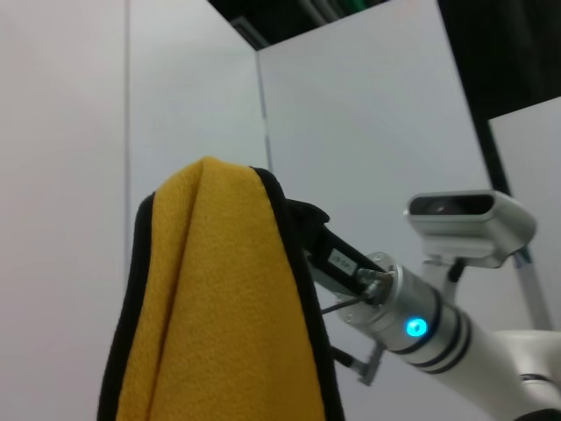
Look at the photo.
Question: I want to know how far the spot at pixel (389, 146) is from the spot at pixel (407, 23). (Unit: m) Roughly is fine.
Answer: 0.25 metres

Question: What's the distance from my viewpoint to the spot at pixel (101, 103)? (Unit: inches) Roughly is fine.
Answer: 26 inches

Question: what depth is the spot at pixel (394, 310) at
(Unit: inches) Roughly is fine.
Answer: 12 inches

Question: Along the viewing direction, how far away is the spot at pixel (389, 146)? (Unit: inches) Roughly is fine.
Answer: 37 inches

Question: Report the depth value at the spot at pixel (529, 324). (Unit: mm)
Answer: 754 millimetres

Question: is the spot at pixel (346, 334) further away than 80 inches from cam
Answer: No

